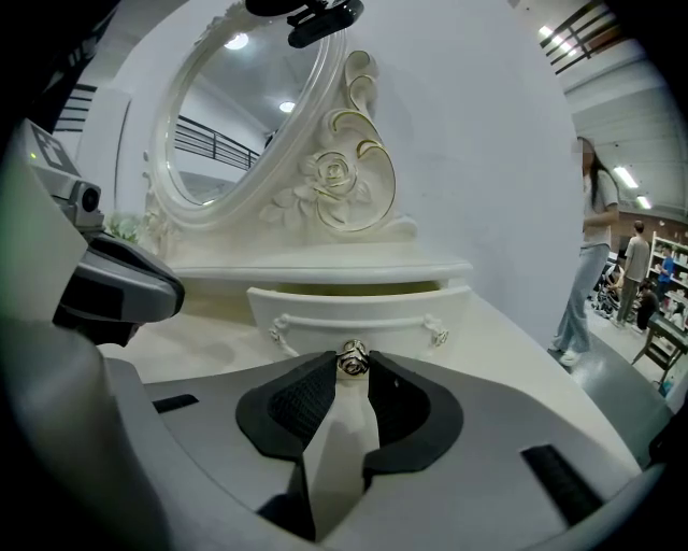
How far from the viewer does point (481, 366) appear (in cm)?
11.4

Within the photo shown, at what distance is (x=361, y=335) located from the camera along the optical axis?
0.11 metres

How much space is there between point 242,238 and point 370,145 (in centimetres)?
24.6

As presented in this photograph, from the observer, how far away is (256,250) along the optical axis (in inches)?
9.84

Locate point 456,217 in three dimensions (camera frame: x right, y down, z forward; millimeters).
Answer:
(169, -88, 220)

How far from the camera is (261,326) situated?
12.5cm

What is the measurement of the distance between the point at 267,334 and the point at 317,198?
0.589 feet

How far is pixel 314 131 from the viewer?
182 mm

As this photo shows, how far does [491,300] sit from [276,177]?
0.43m

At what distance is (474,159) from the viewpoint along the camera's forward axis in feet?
0.60

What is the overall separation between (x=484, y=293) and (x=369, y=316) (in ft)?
0.93

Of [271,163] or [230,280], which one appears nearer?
[230,280]

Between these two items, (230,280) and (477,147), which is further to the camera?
(477,147)

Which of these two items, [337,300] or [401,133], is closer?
[337,300]

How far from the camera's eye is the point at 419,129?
17.8 cm

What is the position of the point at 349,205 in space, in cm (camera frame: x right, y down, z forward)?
(0.2, -9.3, 21.0)

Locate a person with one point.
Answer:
(596, 248)

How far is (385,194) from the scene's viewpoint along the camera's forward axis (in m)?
0.20

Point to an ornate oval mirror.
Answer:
(248, 118)
